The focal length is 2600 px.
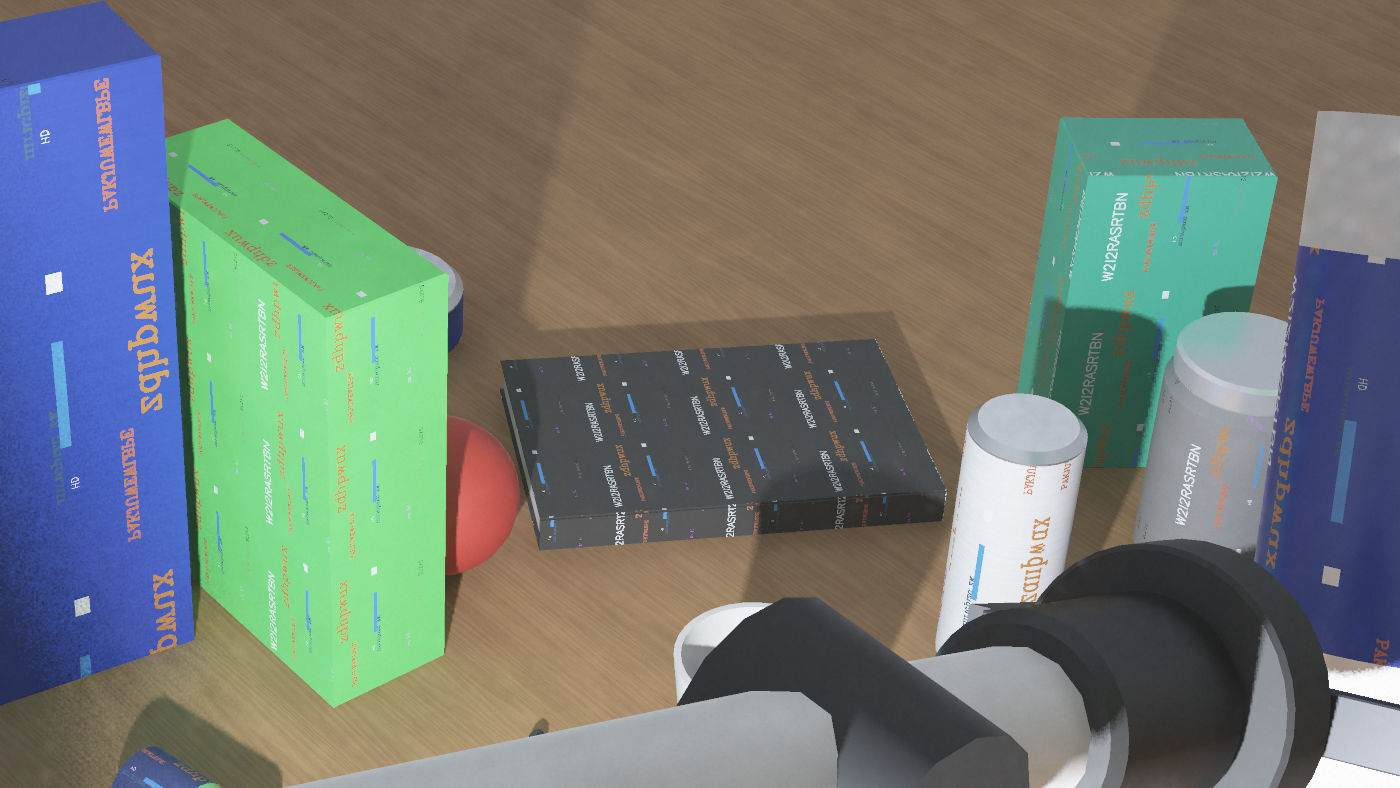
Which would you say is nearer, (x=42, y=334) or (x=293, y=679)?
(x=42, y=334)

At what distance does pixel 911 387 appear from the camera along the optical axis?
140.5 centimetres

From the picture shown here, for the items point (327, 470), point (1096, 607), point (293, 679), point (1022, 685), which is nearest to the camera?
point (1022, 685)

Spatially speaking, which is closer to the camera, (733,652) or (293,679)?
(733,652)

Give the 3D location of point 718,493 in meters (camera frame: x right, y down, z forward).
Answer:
(0.009, 0.049, 1.281)

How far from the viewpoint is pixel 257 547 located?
45.80 inches

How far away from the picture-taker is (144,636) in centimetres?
117.4

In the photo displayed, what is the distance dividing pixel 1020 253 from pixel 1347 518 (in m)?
0.794

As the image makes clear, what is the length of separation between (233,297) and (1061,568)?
0.386m

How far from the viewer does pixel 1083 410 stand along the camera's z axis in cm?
133.0

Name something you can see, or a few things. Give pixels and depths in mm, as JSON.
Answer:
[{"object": "can", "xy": [1011, 505], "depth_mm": 1138}, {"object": "book", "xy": [716, 444], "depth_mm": 1316}]

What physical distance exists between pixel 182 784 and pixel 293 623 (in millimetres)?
116

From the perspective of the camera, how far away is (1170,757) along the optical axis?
604mm

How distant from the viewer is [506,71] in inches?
66.23

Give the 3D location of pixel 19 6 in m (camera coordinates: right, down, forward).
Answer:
(-0.448, -0.255, 1.715)

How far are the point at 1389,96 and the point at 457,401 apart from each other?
720mm

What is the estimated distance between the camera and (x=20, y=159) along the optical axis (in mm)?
1014

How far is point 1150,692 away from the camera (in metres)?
0.598
